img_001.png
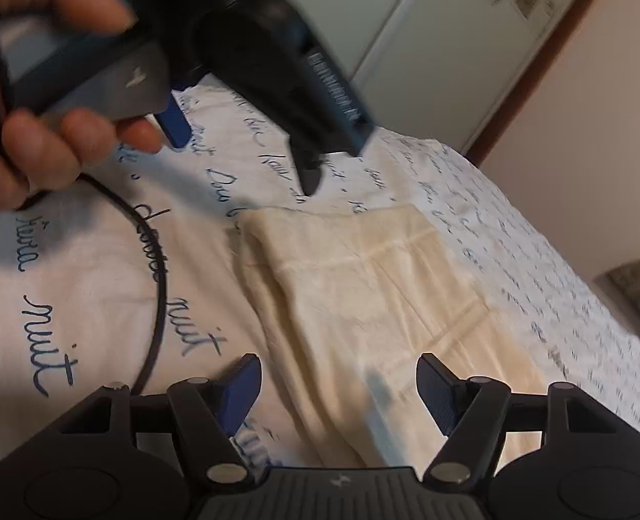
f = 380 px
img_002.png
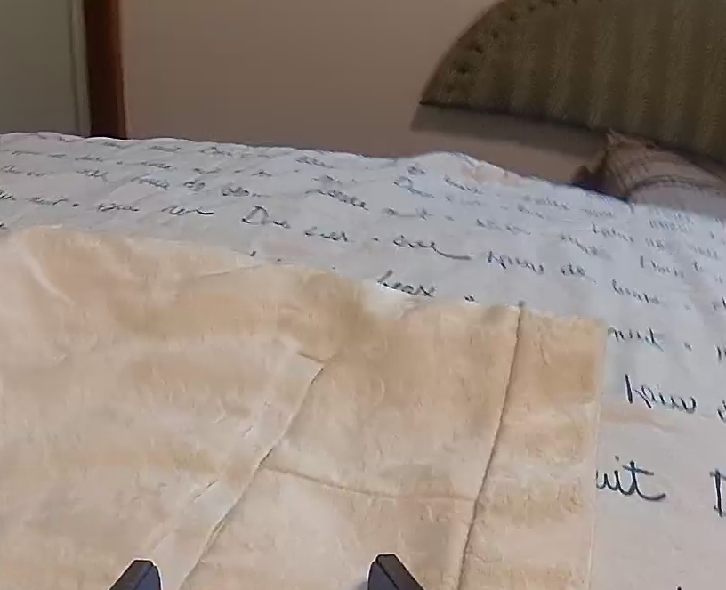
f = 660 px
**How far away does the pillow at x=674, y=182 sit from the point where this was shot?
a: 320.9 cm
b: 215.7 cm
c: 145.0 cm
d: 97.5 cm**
d

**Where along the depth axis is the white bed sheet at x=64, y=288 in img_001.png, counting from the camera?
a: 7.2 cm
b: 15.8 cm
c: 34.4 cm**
b

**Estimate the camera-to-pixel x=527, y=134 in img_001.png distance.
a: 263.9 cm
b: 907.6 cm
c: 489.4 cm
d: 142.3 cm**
d

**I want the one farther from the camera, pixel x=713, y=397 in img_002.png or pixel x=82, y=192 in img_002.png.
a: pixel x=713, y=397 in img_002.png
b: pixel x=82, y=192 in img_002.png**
b

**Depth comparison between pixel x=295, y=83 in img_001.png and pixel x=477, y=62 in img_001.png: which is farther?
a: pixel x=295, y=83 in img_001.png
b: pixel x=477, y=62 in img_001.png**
b

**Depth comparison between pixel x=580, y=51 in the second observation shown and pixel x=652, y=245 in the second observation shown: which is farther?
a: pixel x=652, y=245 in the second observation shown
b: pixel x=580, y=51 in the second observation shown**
b

